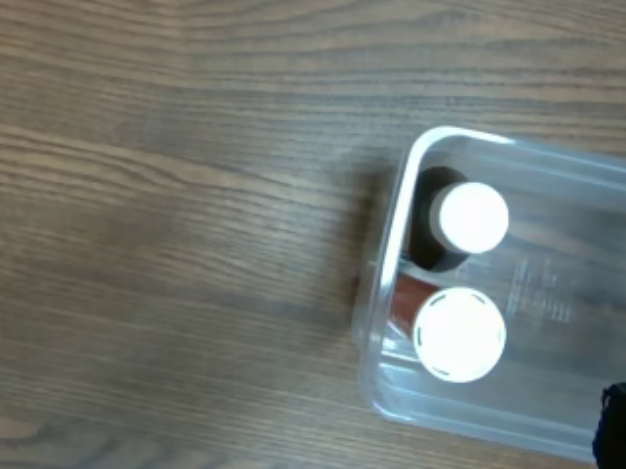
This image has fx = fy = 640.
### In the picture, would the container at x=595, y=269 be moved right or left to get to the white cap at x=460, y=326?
left

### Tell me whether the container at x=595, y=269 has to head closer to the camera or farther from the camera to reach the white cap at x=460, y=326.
closer

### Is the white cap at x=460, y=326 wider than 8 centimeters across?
no

